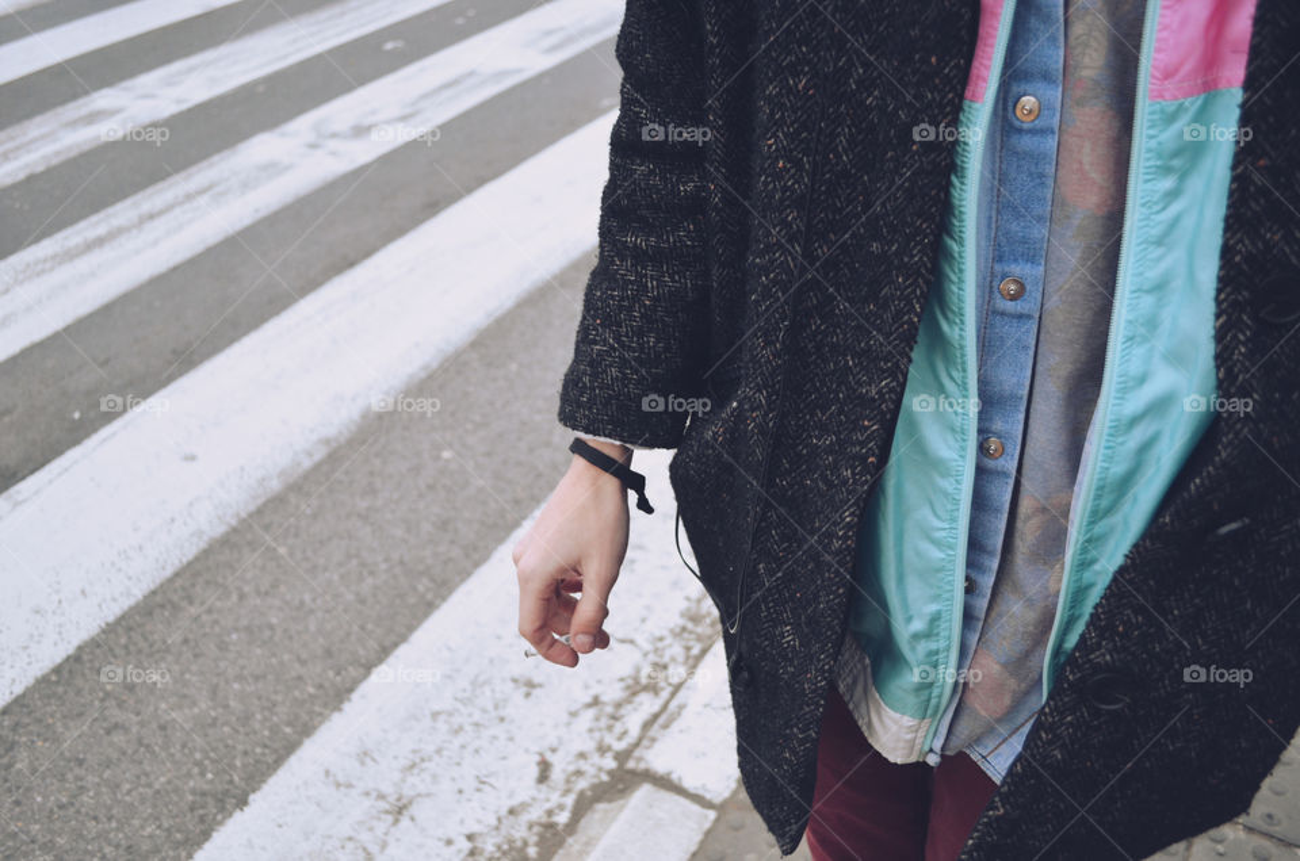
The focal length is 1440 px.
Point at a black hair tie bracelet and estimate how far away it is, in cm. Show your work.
Pixel: (615, 470)
Opposite edges: (573, 437), (653, 506)
Size in pixels = sqrt((653 - 573)**2 + (506 - 437)**2) = 106 px
Real size ~ 7.0 cm
Depth = focal length * real size / size in pixels = 1440 * 7.0 / 106 = 95.1 cm
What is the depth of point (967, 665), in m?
0.878
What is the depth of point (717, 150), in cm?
87.6
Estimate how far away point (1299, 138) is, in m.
0.703
